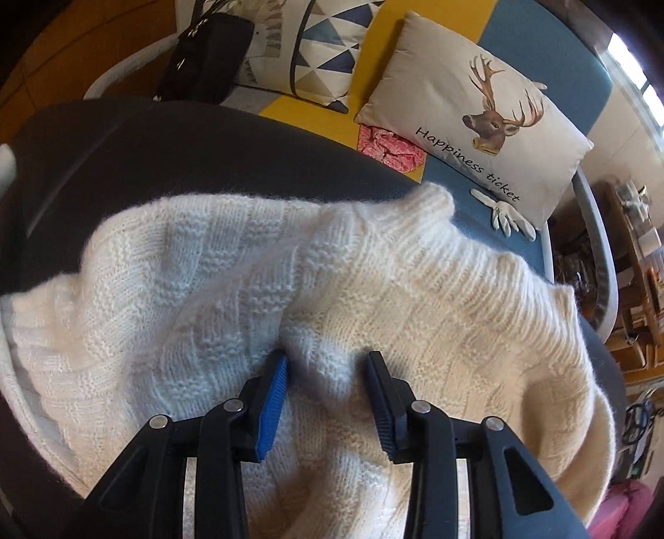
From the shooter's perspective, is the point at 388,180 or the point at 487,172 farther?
the point at 487,172

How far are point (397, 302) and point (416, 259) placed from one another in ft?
0.066

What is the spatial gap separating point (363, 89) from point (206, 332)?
2.111 feet

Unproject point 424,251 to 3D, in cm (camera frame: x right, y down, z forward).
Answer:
(4.3, -1.8, 10.6)

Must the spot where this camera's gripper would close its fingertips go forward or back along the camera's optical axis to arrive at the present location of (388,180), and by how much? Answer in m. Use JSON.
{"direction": "forward", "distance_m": 0.047}

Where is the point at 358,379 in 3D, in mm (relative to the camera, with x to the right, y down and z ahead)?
(13, 35, 97)

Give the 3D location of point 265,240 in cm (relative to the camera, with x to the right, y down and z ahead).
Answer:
(-2.9, -2.4, 11.6)

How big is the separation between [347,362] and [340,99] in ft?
1.893

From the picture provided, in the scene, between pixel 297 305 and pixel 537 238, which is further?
pixel 537 238

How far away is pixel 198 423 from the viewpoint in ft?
0.218

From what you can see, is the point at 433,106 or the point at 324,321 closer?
the point at 324,321

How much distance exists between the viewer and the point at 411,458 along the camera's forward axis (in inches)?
2.46

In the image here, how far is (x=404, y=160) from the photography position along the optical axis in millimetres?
436

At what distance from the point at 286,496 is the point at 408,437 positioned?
0.200ft

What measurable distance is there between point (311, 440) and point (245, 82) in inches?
28.02

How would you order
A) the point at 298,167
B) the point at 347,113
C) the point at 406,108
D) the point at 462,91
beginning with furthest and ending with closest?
the point at 347,113 → the point at 406,108 → the point at 462,91 → the point at 298,167

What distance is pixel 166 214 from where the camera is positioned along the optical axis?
10.6 cm

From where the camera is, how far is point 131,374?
3.54 inches

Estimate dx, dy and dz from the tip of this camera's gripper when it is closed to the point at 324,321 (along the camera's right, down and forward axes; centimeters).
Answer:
(-0.2, -2.5, -2.5)

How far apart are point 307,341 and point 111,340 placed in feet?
0.320

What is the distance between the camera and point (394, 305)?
0.107 metres

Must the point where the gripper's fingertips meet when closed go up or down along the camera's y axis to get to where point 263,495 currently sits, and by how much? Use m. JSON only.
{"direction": "down", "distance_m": 0.048}

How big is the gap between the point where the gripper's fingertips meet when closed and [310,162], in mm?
140

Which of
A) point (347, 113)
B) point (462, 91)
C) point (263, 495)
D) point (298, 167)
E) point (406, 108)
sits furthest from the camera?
point (347, 113)

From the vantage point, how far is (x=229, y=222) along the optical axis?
0.374 feet

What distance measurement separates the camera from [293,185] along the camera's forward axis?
0.162 meters

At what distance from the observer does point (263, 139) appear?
17.5 centimetres
